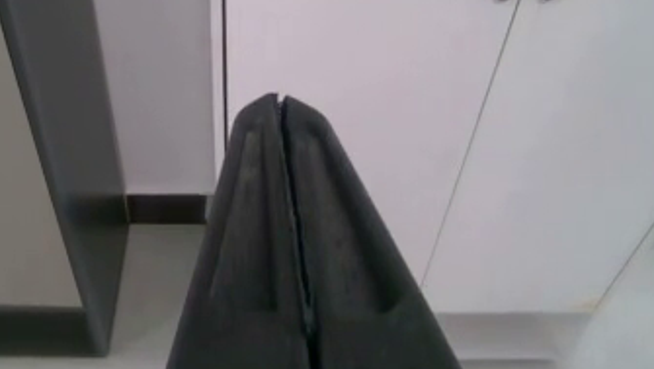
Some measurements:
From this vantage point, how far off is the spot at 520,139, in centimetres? About 75.1 cm
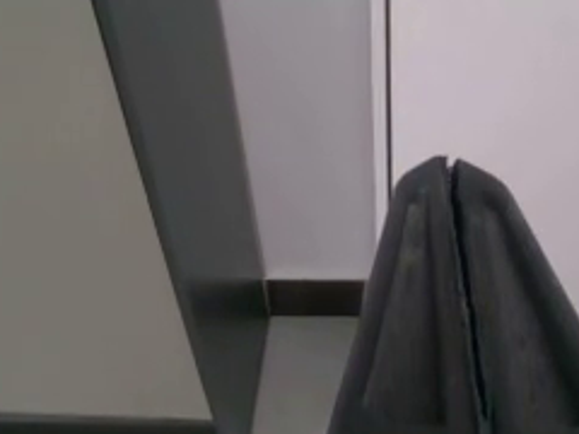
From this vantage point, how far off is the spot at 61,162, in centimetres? About 69.1 cm
